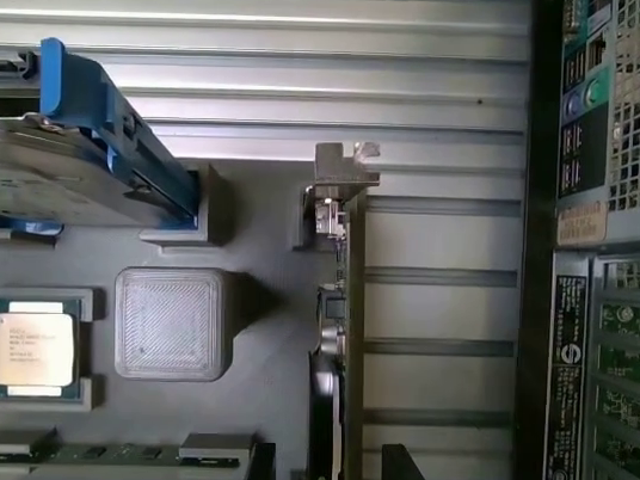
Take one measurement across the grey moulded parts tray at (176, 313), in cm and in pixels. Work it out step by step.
Actual span ≈ 2.8 cm
Edges: (175, 379), (178, 267)
Apparent span = √((178 - 175)² + (379 - 267)²) = 112 px
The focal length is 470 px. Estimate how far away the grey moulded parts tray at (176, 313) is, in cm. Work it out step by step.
Depth = focal length · actual span / apparent span = 470 · 2.8 / 112 = 11.8 cm
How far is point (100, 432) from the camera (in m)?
0.253
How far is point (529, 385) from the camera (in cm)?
24.2
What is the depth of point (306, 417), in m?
0.254
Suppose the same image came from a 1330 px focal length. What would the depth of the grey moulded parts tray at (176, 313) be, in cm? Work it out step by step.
Depth = focal length · actual span / apparent span = 1330 · 2.8 / 112 = 33.2 cm
